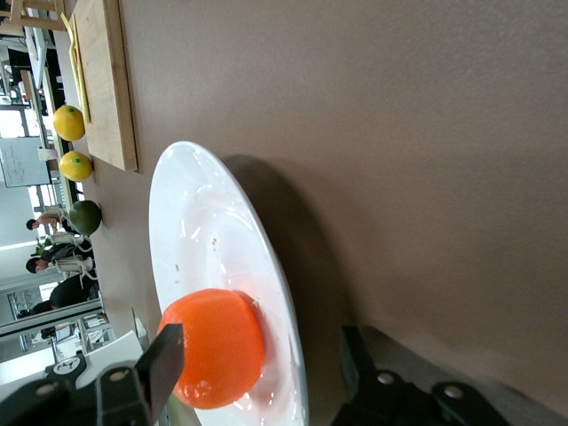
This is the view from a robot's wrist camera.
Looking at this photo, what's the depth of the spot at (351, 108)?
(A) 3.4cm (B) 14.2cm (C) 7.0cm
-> B
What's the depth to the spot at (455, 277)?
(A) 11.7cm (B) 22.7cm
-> A
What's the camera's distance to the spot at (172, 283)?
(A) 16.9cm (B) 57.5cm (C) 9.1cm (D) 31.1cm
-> D
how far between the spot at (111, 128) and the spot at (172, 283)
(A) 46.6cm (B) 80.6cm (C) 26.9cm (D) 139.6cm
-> C
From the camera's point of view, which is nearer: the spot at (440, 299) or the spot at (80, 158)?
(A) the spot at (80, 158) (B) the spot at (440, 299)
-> B
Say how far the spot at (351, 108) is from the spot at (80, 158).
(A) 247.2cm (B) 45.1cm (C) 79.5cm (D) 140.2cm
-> C
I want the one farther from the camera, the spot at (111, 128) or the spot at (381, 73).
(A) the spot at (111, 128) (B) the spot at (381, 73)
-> A
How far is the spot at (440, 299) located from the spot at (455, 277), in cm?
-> 1.1cm
